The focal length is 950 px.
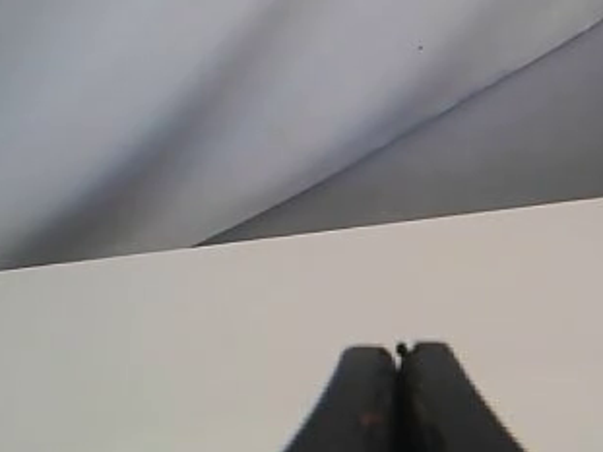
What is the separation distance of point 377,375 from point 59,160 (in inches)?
31.94

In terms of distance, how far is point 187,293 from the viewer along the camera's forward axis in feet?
2.14

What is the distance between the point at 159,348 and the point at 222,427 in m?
0.10

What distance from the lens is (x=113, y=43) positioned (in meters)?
0.84

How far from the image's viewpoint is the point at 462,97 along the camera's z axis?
0.92m

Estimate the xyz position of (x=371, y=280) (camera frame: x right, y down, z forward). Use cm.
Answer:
(4.7, 3.7, 64.1)

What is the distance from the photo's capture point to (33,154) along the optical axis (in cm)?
87.6

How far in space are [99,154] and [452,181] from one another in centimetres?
34.8

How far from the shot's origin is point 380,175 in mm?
953

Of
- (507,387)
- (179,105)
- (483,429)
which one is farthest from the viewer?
(179,105)

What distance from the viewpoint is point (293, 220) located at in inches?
37.85

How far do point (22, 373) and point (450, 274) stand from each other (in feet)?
0.90

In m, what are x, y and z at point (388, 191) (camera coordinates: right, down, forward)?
(0.089, -0.035, 0.964)

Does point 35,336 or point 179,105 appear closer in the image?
point 35,336

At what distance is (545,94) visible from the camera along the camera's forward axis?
3.089 feet

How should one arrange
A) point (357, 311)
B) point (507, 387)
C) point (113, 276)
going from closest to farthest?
point (507, 387) < point (357, 311) < point (113, 276)

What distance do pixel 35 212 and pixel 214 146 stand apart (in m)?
0.17

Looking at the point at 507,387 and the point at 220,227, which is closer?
the point at 507,387

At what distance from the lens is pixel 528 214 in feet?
2.35

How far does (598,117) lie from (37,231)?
56.3cm

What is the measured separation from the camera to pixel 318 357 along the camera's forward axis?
1.831ft

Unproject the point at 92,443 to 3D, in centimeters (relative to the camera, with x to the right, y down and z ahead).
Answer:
(-10.7, 11.1, 50.9)
